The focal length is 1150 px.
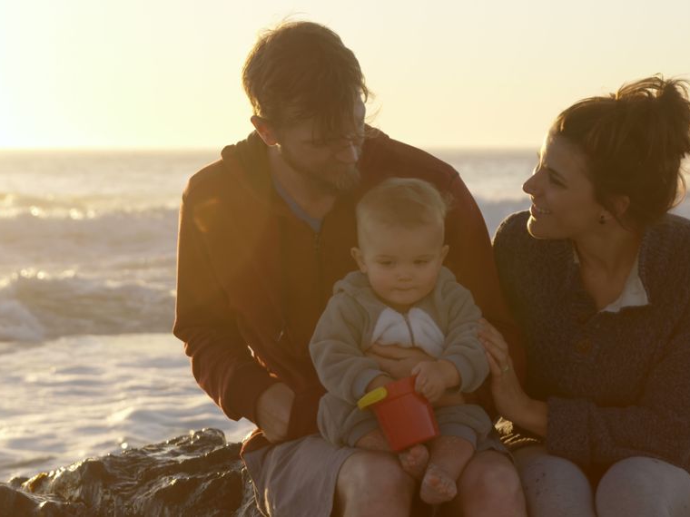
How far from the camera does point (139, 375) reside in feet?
31.7

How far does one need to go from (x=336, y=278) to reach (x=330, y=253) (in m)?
0.08

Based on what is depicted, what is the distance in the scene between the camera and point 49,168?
190ft

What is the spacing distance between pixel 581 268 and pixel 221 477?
5.08ft

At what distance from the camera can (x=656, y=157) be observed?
11.2ft

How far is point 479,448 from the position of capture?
3276mm

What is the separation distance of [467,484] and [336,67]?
4.05 ft

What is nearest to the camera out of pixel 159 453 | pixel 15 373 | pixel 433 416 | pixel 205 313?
pixel 433 416

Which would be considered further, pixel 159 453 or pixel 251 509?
pixel 159 453

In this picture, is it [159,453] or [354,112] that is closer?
[354,112]

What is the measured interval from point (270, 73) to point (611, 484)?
154 centimetres

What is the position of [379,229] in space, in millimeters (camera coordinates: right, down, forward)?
(98, -85, 3293)

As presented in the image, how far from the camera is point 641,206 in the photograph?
3476 millimetres

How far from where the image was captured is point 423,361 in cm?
325

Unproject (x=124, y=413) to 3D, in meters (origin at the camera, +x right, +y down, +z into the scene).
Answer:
(-1.58, 1.11, 8.26)

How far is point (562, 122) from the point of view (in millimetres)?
3483

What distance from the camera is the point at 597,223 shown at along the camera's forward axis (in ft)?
11.8

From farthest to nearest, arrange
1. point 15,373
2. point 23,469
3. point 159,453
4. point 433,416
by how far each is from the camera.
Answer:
point 15,373, point 23,469, point 159,453, point 433,416

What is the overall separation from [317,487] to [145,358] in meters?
7.53

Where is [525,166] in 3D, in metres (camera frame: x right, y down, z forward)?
(10.36, -5.30, 65.95)

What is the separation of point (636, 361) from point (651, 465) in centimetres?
36

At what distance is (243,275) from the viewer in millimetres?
3675
